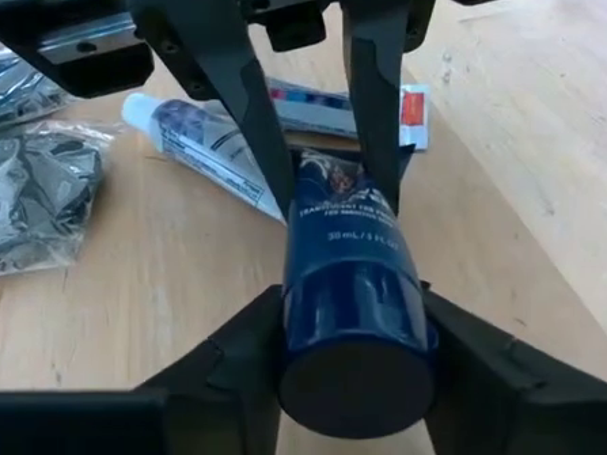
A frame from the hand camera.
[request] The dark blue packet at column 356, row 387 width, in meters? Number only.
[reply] 0.026
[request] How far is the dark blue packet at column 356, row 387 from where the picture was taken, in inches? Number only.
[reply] 3.0
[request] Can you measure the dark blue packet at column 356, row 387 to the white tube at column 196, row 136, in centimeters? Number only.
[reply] 13.1
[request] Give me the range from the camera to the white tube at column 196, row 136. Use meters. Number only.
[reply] 0.178
